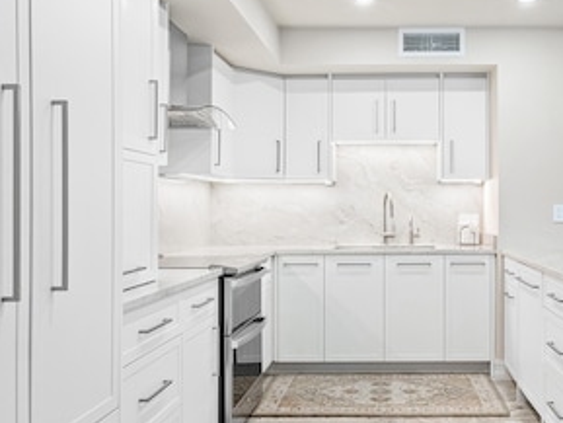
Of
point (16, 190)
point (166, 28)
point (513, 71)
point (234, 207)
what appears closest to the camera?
point (16, 190)

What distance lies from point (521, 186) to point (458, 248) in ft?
2.11

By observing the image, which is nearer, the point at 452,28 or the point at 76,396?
the point at 76,396

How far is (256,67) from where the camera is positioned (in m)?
5.10

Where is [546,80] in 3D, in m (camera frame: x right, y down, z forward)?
(1.91, -0.94, 4.65)

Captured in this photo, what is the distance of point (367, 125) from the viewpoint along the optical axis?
5121 mm

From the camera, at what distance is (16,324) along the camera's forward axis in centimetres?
152

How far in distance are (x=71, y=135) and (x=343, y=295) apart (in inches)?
129

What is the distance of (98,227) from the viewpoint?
6.35ft

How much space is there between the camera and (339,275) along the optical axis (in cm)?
483

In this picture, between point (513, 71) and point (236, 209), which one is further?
point (236, 209)

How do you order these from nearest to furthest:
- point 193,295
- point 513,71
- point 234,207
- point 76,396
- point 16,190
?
point 16,190 → point 76,396 → point 193,295 → point 513,71 → point 234,207

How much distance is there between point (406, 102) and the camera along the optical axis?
5.08 m

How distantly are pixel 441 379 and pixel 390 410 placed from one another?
2.81 ft

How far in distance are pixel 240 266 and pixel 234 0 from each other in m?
1.39

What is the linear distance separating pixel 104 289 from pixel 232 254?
2.53 meters

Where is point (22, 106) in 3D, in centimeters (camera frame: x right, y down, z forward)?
(-54, -22, 156)

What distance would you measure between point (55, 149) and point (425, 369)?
3706 mm

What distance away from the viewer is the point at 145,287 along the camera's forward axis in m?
2.61

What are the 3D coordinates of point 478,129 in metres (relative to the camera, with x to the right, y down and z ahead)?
(1.51, -0.63, 4.99)

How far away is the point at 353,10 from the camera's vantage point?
4495 mm

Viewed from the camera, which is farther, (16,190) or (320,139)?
(320,139)

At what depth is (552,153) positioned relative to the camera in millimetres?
4652
